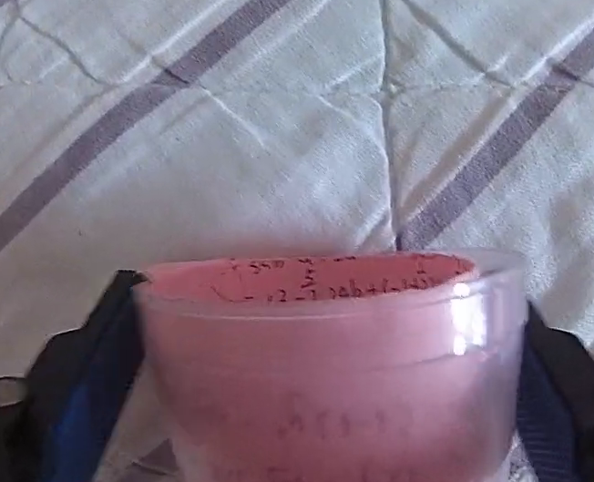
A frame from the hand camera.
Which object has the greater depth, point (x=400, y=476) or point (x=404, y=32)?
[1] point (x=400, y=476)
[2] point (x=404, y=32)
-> [2] point (x=404, y=32)
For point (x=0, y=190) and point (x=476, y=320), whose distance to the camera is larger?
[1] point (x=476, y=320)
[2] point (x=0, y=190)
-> [2] point (x=0, y=190)
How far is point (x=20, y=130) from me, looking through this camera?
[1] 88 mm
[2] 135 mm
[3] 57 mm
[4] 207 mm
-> [2] 135 mm
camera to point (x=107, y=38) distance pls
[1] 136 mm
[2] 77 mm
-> [1] 136 mm
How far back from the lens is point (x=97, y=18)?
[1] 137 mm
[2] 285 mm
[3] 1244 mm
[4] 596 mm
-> [1] 137 mm
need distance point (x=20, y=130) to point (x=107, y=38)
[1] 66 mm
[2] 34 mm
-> [2] 34 mm
